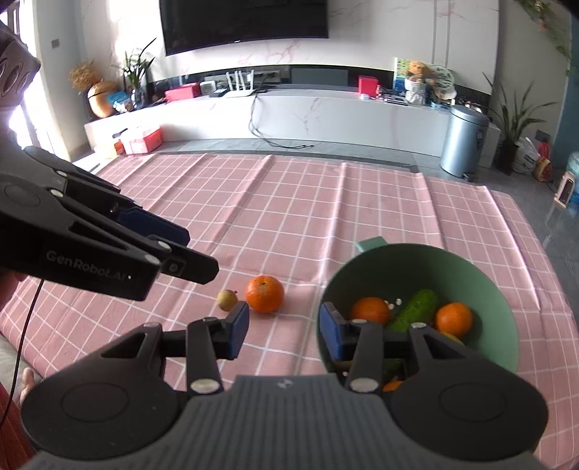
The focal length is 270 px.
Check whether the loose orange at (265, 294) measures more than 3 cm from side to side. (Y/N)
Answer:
Y
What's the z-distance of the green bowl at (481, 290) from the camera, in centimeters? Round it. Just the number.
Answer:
23
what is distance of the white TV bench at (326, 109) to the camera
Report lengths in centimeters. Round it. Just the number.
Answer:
154
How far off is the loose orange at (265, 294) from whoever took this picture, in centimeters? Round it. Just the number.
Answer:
29
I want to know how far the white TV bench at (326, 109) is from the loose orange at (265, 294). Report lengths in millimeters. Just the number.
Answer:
1562
